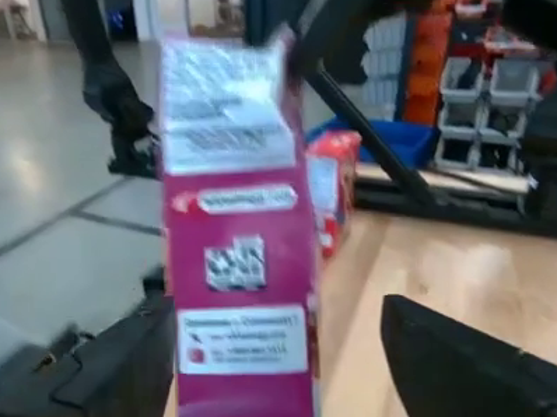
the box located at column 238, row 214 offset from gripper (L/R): left 0.9 cm
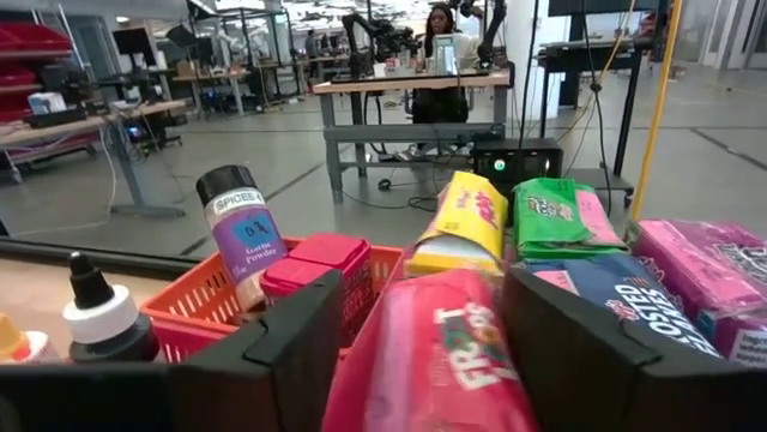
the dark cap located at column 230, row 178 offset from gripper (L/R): left 13.1 cm
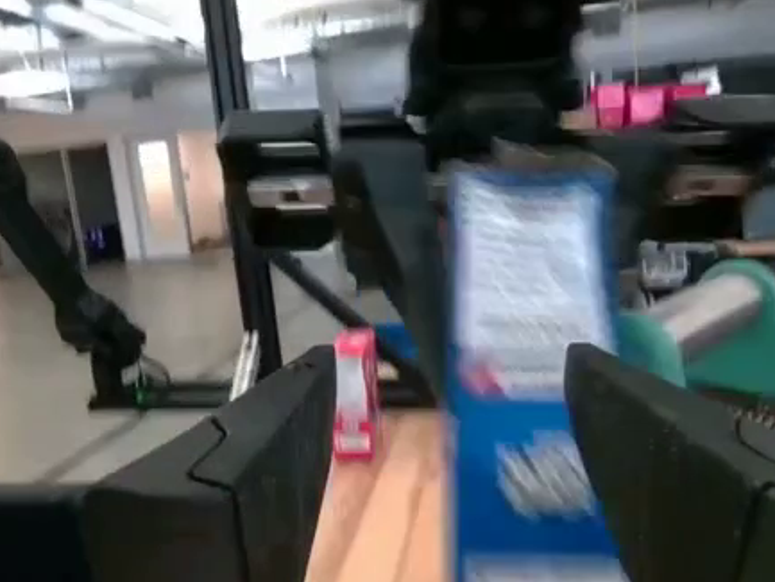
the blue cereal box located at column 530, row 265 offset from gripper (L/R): right 2.3 cm
